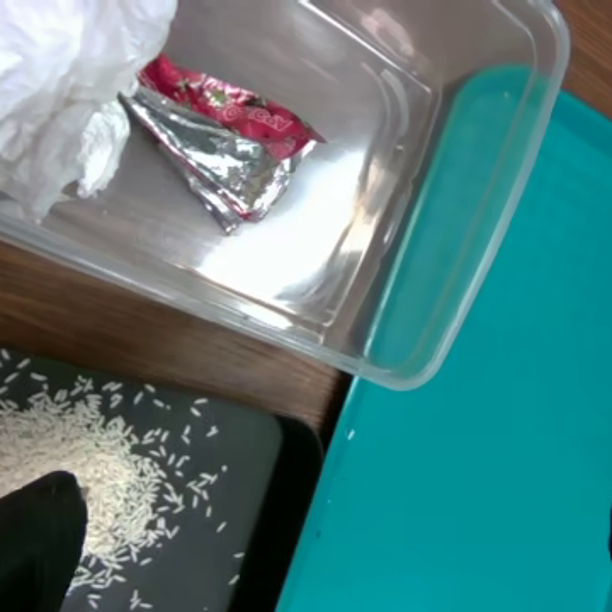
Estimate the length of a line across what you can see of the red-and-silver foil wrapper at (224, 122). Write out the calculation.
Real size ≈ 5.2 cm
Edge pixels: (178, 169), (253, 94)
Size in pixels = √((253 - 178)² + (169 - 94)²) = 106 px
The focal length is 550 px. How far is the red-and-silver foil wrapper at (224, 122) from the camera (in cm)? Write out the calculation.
Depth = focal length × real size / size in pixels = 550 × 5.2 / 106 = 27.0 cm
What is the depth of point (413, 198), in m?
0.34
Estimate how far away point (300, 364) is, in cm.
32.7
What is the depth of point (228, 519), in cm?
31.6
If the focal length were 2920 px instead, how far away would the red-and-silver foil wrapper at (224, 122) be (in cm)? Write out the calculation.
Depth = focal length × real size / size in pixels = 2920 × 5.2 / 106 = 143.2 cm
